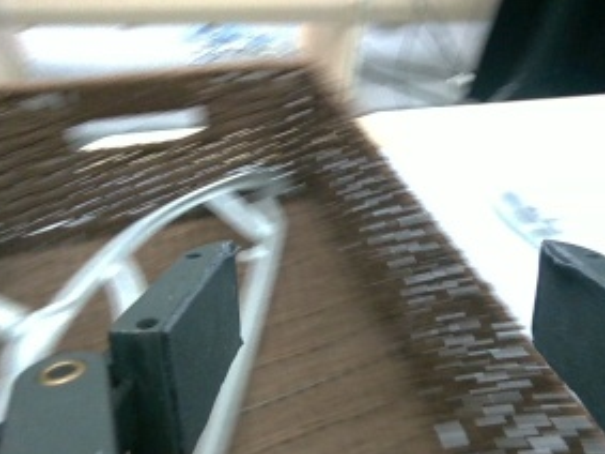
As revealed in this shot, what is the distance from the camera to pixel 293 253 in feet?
1.207

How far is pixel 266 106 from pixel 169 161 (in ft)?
0.276

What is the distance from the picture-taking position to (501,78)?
5.119 feet

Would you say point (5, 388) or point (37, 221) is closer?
point (5, 388)

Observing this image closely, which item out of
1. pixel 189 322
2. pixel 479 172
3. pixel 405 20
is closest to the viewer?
pixel 189 322

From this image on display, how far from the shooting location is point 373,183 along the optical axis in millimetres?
283

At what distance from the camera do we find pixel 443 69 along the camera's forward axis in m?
2.059

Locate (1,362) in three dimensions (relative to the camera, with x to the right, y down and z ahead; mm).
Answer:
(-177, 80, 290)

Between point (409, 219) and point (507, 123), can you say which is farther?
point (507, 123)

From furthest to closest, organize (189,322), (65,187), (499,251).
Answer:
(499,251)
(65,187)
(189,322)

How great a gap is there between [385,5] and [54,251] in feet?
5.310

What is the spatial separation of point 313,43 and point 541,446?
2.060 meters

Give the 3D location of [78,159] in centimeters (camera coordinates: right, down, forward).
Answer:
(-15.3, -4.6, 33.8)

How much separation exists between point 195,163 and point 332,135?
11.4cm

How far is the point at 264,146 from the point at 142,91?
0.100m

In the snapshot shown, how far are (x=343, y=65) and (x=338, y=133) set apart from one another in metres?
1.594

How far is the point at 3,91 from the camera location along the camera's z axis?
29.7cm

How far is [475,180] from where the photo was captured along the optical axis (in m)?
0.468

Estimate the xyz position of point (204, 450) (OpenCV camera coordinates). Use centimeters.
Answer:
(-5.3, 12.2, 25.6)

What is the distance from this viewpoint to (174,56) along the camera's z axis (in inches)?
81.30

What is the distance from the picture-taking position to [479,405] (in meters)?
0.221

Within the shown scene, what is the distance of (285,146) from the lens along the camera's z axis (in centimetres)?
38.9

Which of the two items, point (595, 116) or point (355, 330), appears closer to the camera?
point (355, 330)
